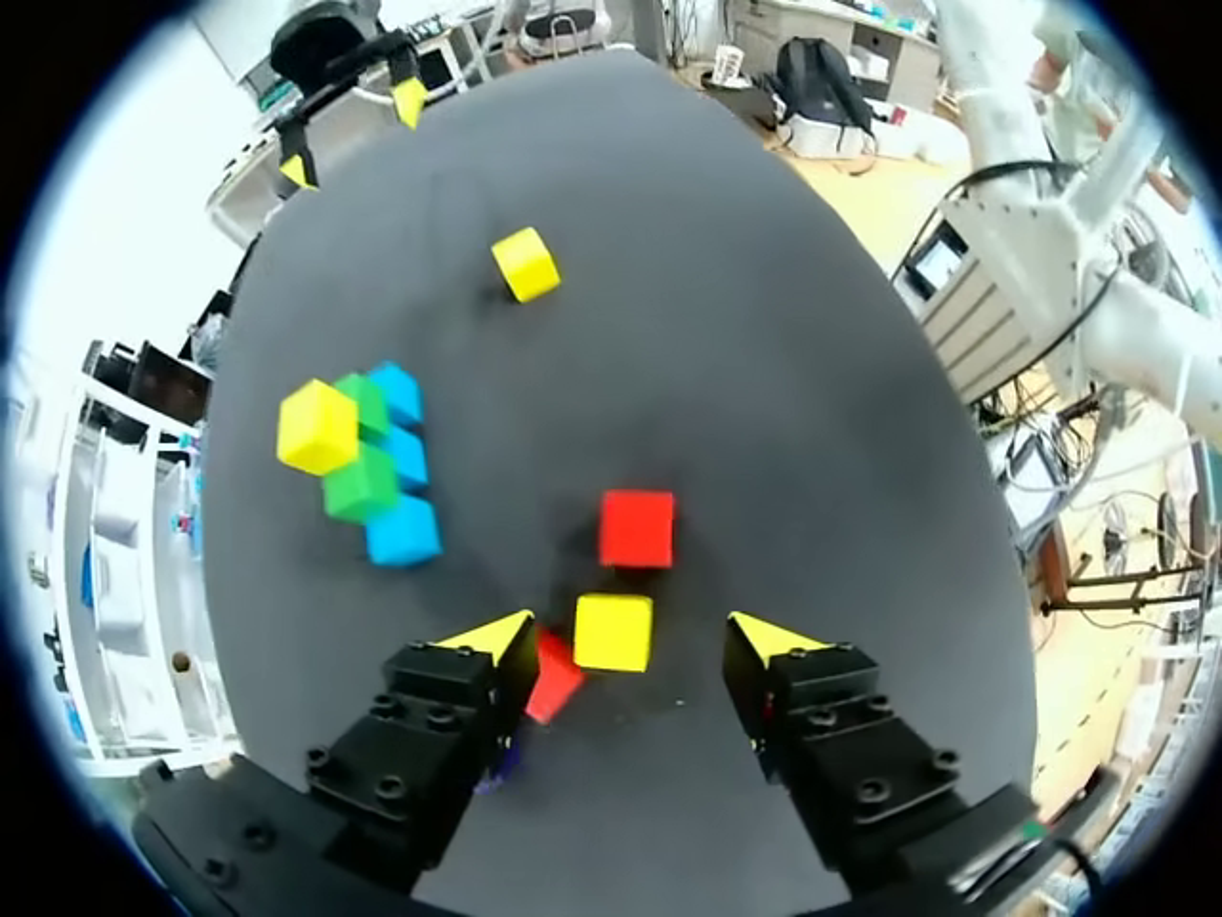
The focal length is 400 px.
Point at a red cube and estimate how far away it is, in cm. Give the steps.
Pixel: (638, 516)
Opposite edges: (634, 566), (639, 491)
Size in pixels = √((639 − 634)² + (566 − 491)²) = 75 px
True size ≈ 3.2 cm
Depth = focal length × true size / size in pixels = 400 × 3.2 / 75 = 17.1 cm
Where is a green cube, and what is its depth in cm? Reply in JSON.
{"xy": [363, 488], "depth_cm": 15.6}
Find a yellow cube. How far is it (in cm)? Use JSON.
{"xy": [613, 629], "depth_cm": 15.8}
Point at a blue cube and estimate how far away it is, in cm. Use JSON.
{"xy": [401, 535], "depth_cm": 17.9}
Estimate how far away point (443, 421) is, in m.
0.226
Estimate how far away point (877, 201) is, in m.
1.139
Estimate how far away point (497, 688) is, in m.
0.079
